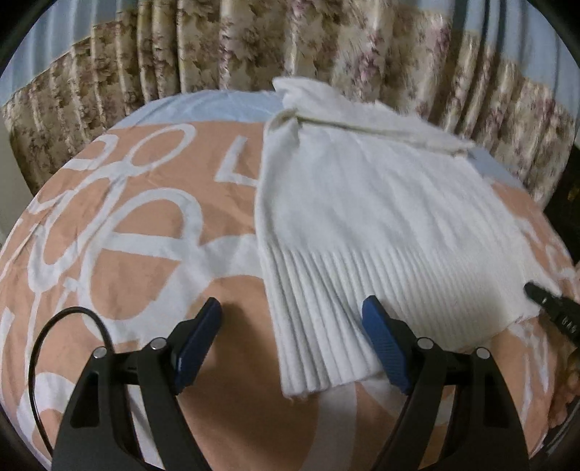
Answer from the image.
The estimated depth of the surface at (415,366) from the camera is 62 millimeters.
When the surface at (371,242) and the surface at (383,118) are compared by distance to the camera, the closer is the surface at (371,242).
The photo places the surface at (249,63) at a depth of 556 millimeters.
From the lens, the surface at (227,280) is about 134 millimeters away.
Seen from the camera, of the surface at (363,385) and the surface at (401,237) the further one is the surface at (401,237).
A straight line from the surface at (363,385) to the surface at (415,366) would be 46 millimeters long.
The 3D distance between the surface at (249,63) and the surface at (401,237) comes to 725 millimeters.
